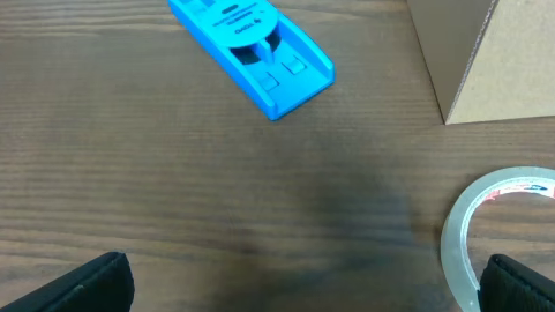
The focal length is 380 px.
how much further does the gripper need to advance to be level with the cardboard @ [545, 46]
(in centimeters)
10.7 cm
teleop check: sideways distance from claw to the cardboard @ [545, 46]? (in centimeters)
11.5 cm right
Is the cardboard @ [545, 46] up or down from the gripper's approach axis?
up
